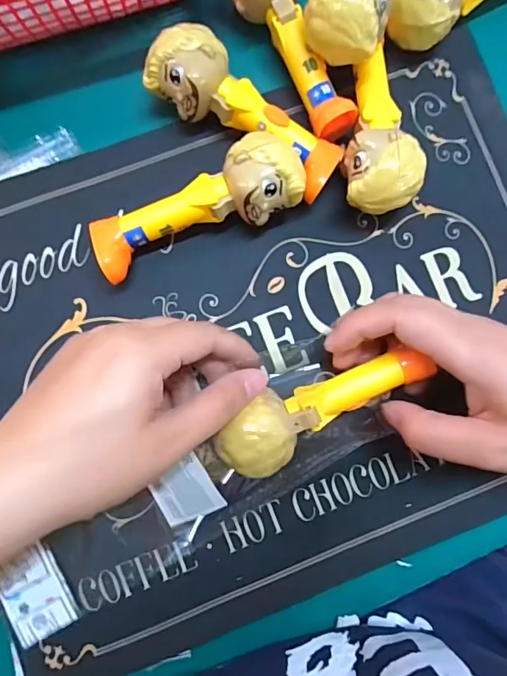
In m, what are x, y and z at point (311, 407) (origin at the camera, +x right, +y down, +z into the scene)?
(0.030, 0.036, 0.229)

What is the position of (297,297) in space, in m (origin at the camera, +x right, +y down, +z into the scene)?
(0.027, -0.025, 0.271)

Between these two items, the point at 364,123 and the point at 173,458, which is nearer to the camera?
the point at 173,458

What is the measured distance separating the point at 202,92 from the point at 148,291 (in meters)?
0.116

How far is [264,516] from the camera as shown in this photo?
26.0cm

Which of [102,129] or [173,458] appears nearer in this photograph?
[173,458]

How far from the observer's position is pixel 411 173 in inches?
9.36

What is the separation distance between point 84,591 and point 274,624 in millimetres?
113

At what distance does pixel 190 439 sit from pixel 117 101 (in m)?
0.217

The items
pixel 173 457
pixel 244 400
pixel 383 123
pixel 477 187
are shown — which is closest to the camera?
pixel 173 457

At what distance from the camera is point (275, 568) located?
0.848 feet

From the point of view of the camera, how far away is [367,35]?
0.229 m

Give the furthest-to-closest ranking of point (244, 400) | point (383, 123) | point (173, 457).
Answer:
point (383, 123) > point (244, 400) > point (173, 457)

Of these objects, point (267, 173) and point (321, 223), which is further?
point (321, 223)

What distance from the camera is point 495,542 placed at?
0.264 metres

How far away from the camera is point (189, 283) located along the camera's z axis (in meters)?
0.271

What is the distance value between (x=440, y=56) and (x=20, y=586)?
0.399m

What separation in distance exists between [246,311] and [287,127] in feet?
0.357

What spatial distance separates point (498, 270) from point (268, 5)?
210 millimetres

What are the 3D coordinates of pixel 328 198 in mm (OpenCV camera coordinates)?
(46, -87, 275)

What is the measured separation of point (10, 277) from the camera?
26.6cm

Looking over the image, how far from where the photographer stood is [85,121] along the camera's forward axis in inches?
10.87

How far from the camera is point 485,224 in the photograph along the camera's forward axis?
0.910ft
